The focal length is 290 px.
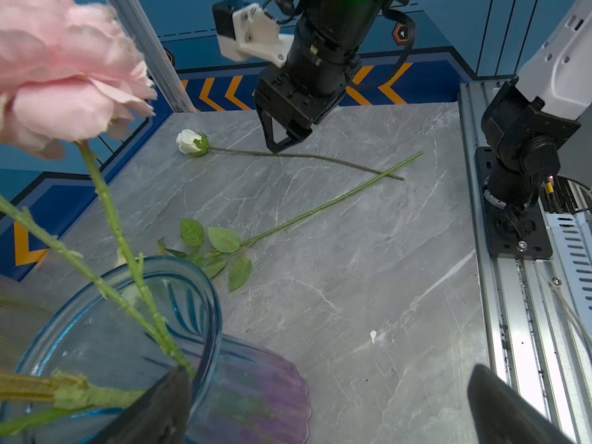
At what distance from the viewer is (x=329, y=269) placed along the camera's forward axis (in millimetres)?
396

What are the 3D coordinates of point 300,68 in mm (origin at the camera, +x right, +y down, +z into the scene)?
(6, -136, 271)

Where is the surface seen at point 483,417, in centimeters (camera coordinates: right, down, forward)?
(5.7, 5.6, 8.2)

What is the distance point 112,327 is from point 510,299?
14.98 inches

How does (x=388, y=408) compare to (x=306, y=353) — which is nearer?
(x=388, y=408)

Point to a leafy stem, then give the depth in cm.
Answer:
(223, 238), 44.6 cm

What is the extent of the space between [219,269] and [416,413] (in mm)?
304

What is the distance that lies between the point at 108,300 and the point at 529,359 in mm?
373

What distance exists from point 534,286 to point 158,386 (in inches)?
15.47

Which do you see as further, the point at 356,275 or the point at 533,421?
the point at 356,275

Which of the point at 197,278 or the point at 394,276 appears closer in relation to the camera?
the point at 197,278

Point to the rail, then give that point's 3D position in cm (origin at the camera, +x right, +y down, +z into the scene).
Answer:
(524, 344), at (24.6, 12.3, 28.2)

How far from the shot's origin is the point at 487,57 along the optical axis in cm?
53.1

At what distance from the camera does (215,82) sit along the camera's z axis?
78.0 cm

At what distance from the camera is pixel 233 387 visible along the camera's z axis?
0.612 ft

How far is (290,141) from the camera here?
1.087ft

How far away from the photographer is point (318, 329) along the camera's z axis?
0.351 meters

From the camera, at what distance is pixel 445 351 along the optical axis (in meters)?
0.298

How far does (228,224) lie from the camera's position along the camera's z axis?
49.9 cm
